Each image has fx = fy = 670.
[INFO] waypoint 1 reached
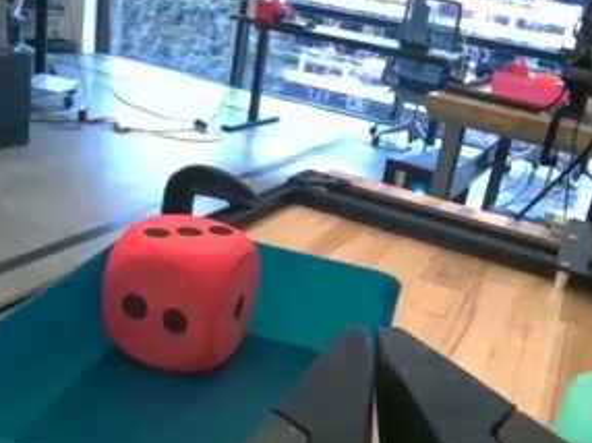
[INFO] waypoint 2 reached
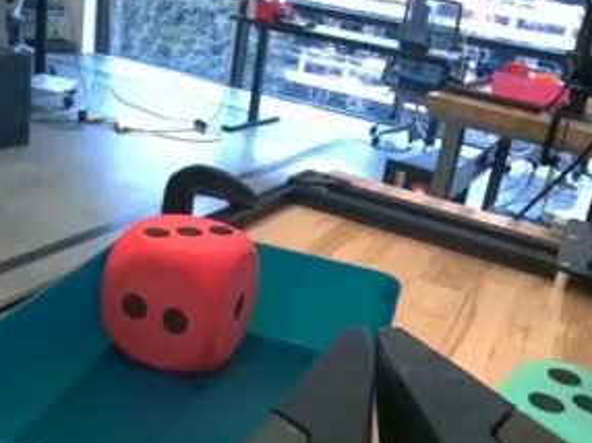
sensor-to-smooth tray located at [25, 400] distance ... 35.4 cm
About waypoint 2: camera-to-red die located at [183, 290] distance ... 39.7 cm
